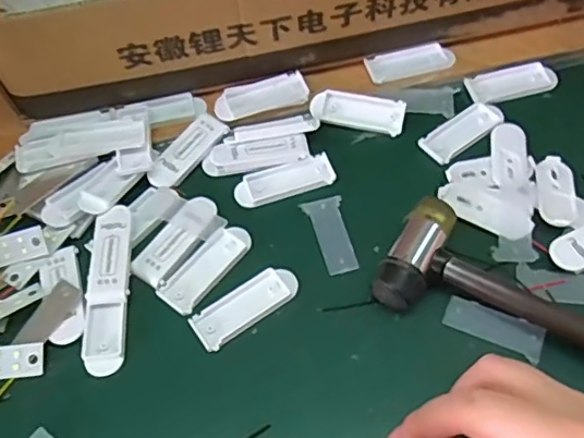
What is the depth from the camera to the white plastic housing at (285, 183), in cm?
35.3
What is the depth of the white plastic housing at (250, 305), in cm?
31.2
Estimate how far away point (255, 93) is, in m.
0.374
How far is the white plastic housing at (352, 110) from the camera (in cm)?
37.3
